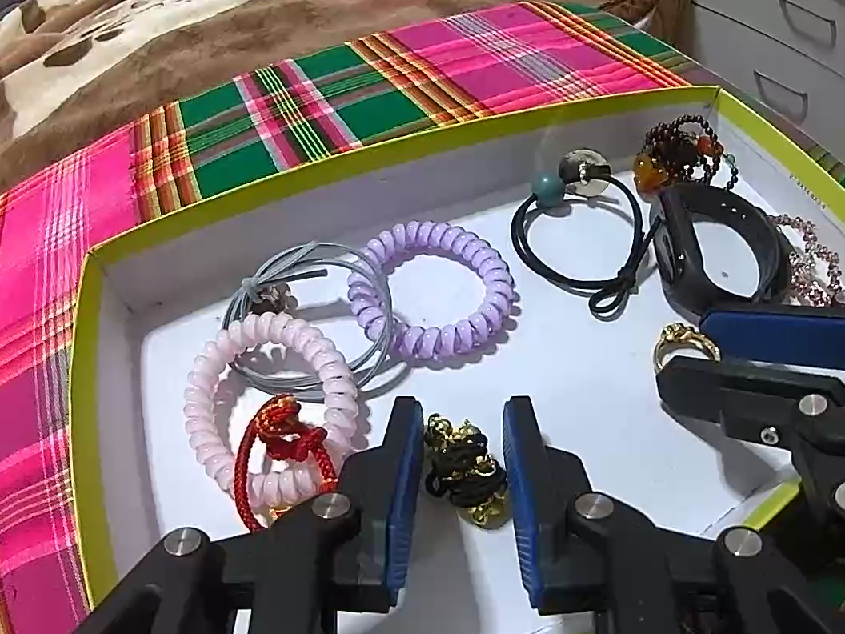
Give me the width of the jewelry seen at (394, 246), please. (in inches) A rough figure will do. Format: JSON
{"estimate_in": 2}
